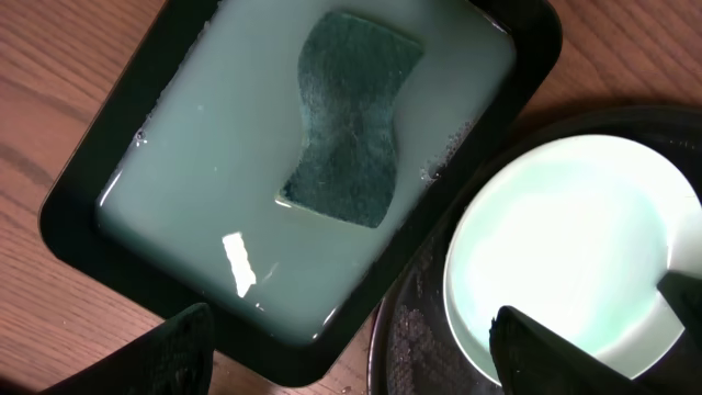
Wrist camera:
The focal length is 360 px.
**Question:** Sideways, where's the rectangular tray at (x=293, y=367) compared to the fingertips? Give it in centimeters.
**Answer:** Maybe 4.1 centimeters to the left.

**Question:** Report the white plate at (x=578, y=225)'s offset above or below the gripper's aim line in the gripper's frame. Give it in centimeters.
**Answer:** You'd move 5.5 centimeters down.

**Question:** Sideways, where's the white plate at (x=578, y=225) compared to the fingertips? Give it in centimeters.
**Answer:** Maybe 15.9 centimeters to the right.

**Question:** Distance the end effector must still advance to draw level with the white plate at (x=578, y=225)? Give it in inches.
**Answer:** Estimated 5.7 inches.

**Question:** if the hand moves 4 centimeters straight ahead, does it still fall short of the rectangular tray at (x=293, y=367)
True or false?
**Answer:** True

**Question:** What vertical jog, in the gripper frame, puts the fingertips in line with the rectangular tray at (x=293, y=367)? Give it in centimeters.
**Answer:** The gripper should go 13.8 centimeters down.

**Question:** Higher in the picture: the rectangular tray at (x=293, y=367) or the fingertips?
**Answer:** The fingertips are higher in the picture.

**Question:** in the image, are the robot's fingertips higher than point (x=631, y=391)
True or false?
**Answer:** True.

